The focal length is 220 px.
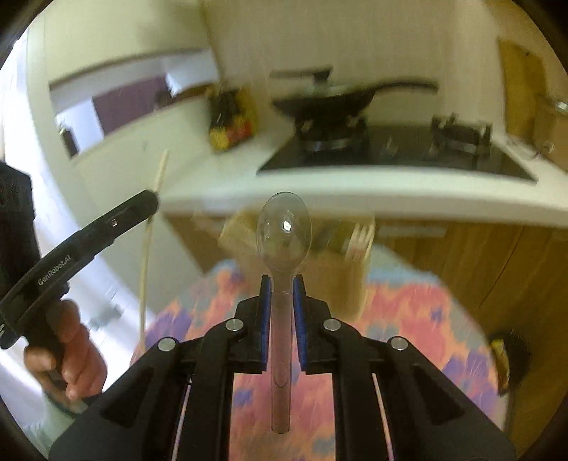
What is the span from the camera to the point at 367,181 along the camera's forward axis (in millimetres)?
370

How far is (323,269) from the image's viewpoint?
0.745ft

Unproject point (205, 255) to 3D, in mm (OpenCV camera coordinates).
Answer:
(-266, 85, 709)

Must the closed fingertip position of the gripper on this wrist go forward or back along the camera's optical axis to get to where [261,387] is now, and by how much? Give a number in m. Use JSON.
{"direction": "forward", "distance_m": 0.112}

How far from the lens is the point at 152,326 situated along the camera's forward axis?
35.3cm

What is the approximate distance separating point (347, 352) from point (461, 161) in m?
0.519

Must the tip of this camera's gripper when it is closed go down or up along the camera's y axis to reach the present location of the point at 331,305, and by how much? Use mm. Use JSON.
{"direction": "down", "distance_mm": 64}

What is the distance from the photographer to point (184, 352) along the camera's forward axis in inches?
2.54

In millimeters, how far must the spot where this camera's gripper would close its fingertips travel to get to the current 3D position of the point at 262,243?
32

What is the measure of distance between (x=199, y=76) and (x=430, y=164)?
1.039 meters

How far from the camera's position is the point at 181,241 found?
0.709 m

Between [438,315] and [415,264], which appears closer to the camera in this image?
[438,315]

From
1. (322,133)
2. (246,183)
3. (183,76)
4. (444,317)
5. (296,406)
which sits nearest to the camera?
(296,406)

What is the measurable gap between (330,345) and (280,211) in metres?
0.087

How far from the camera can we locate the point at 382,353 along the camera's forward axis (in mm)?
64

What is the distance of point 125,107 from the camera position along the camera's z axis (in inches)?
41.46

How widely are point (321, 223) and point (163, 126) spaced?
65.2cm

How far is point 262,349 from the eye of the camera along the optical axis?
6.8cm

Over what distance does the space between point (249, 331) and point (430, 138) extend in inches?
26.16

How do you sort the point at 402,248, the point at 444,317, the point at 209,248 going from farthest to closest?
1. the point at 209,248
2. the point at 402,248
3. the point at 444,317

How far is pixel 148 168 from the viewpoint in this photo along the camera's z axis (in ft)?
1.864

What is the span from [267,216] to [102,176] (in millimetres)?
574

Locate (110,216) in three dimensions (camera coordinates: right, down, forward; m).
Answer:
(-0.110, -0.009, 0.108)

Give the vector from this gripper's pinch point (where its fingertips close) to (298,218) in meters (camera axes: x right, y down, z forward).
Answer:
(0.008, -0.044, 0.006)

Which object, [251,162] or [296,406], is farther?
[251,162]

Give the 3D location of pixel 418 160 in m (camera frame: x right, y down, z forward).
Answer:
(0.289, -0.151, 0.382)
